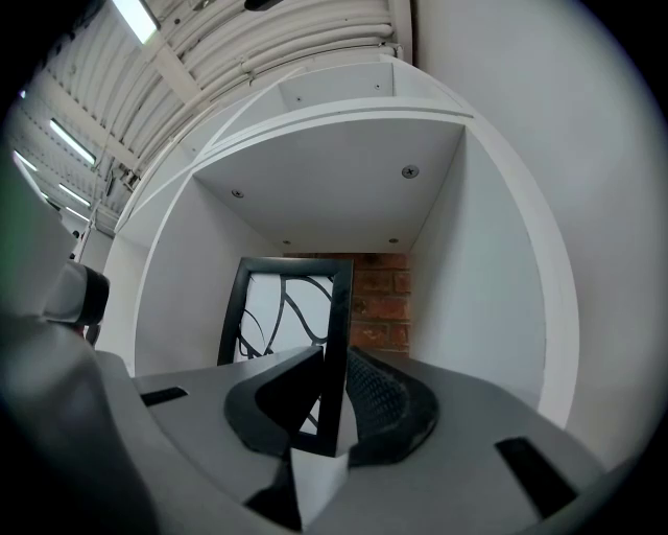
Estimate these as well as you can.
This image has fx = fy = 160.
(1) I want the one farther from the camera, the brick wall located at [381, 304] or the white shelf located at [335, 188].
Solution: The brick wall
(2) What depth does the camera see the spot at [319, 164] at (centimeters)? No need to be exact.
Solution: About 12 centimeters
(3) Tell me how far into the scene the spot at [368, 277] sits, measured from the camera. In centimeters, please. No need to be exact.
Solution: About 35 centimeters
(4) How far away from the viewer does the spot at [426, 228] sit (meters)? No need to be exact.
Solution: About 0.18 meters
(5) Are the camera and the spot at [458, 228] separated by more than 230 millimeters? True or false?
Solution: False
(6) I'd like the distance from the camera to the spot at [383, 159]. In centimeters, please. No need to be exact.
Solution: About 11 centimeters
